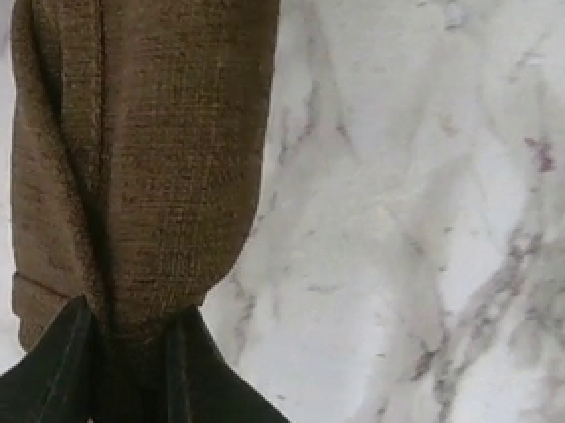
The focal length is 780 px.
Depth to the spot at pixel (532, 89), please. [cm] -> 26.7
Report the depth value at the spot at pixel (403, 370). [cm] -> 30.5
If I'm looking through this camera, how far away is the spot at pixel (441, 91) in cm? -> 26.3
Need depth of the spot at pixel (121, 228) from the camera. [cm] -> 13.0
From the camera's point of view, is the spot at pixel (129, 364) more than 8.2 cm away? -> yep
